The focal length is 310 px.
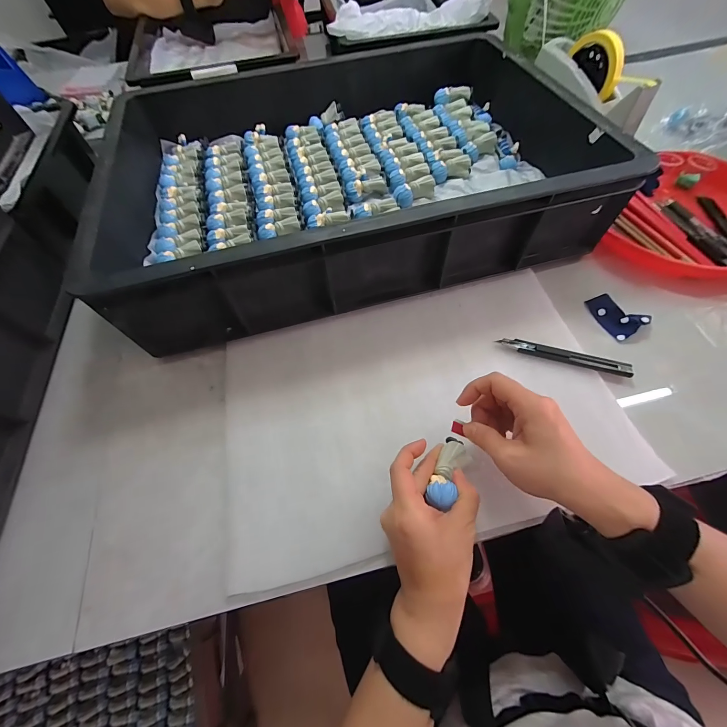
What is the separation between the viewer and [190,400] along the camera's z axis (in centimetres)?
35.4

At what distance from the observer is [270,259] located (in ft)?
0.978

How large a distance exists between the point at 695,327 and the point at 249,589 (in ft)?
1.770

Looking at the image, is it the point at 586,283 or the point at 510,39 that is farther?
the point at 510,39

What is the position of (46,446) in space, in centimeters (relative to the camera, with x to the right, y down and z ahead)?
(-34.1, 8.9, 33.7)

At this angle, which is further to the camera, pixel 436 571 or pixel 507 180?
pixel 507 180

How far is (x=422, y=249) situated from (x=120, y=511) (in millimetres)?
408

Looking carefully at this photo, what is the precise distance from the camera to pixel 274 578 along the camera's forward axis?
0.884ft

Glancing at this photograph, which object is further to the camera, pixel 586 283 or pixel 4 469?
pixel 586 283

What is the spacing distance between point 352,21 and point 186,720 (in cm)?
140.6

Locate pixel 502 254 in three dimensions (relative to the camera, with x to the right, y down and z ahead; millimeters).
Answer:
(172, -134, 386)

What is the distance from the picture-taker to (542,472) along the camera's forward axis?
0.723 ft

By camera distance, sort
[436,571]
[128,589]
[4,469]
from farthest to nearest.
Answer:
1. [4,469]
2. [128,589]
3. [436,571]

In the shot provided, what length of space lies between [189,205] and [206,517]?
0.389 m

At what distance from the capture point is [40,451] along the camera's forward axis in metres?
0.334

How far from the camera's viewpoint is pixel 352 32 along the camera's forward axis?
58.0 cm

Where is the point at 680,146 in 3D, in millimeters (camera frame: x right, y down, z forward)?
(521, -356, 514)

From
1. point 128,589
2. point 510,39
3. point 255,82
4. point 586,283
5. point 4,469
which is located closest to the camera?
point 128,589

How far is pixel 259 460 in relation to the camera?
311mm

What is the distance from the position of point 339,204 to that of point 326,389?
25.5 centimetres

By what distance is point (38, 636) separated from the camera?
0.259m

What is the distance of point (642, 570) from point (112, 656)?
1.021 metres

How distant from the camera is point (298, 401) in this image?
342 mm
